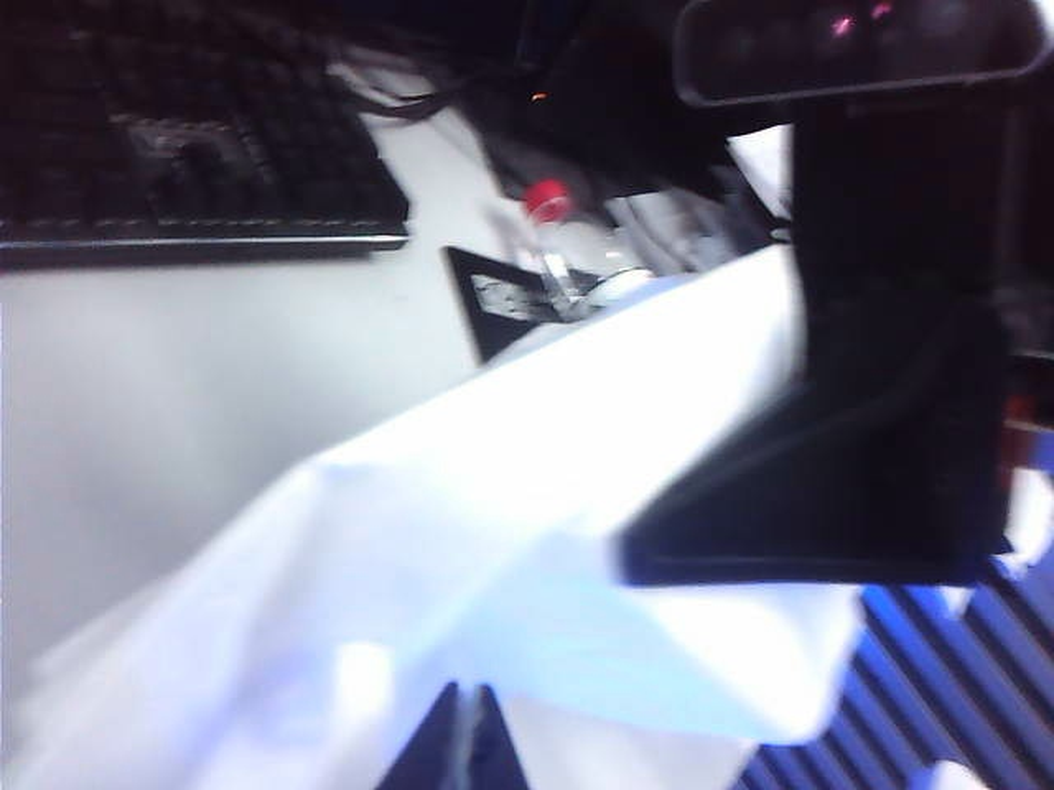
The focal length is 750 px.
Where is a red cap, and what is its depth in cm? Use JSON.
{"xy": [547, 201], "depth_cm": 51.1}
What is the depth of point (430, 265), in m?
0.460
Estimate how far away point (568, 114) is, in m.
0.586
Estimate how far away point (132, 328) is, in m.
0.311
